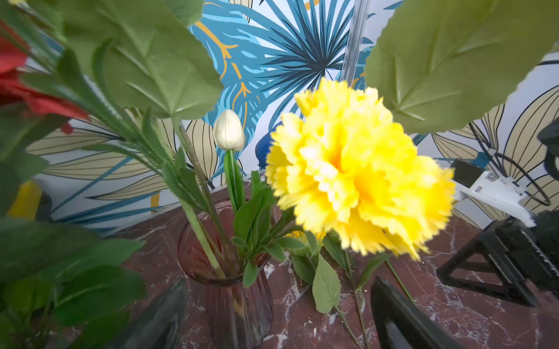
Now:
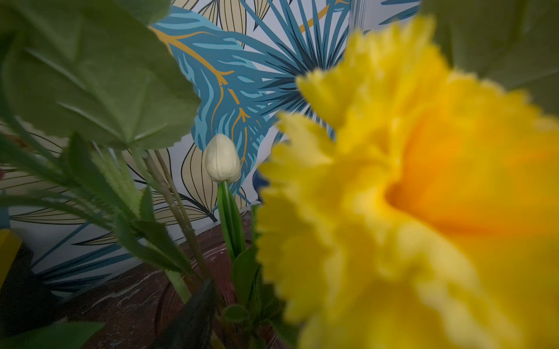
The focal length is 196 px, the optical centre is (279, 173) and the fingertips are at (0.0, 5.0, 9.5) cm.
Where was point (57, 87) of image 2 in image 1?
[128, 71]
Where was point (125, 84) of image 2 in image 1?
[172, 72]
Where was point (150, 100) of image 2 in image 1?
[188, 84]
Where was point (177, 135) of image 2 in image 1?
[203, 110]
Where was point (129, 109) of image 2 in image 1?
[174, 90]
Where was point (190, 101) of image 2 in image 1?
[216, 87]
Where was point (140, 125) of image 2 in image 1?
[180, 101]
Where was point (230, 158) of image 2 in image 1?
[236, 131]
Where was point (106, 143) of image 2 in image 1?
[154, 113]
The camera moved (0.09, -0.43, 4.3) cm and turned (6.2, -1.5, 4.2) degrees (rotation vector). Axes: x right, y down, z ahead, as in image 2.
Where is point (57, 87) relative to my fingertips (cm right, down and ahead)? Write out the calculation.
In image 1: (128, 71)
Lens distortion: small
With the camera's turn undone = (128, 71) rotated by (-6.2, 1.5, -4.2) degrees = (137, 108)
Disparity in x = 137 - 57 = 80 px
Pixels from centre = 137 - 279 = -142 px
Depth = (focal length × move right - pixels from centre × move ahead) / disparity = (196 × 0.09 - (-142) × 4.3) / 80 = (17.64 - (-610.6)) / 80 = 628.24 / 80 = 7.9 cm
Right of the camera = (x - centre x) × depth / focal length = (57 - 279) × 7.9 / 196 = -8.9 cm
Down from the camera = (y - centre y) × depth / focal length = (87 - 173) × 7.9 / 196 = -3.5 cm
Offset = (right, down, depth) - fingertips = (-8.9, -3.5, 7.9) - (0.0, 5.0, 9.5) = (-8.9, -8.5, -1.6) cm
Is that point where the fingertips would close? no
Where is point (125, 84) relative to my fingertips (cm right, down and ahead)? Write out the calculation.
In image 1: (172, 72)
Lens distortion: small
With the camera's turn undone = (172, 72) rotated by (-6.2, 1.5, -4.2) degrees = (177, 106)
Disparity in x = 177 - 125 = 52 px
Pixels from centre = 177 - 279 = -102 px
Depth = (focal length × move right - pixels from centre × move ahead) / disparity = (196 × 0.09 - (-102) × 4.3) / 52 = (17.64 - (-438.6)) / 52 = 456.24 / 52 = 8.8 cm
Right of the camera ≈ -6.9 cm
Down from the camera ≈ -3.8 cm
Offset = (right, down, depth) - fingertips = (-6.9, -3.8, 8.8) - (0.0, 5.0, 9.5) = (-6.9, -8.8, -0.7) cm
Is that point where the fingertips would close? no
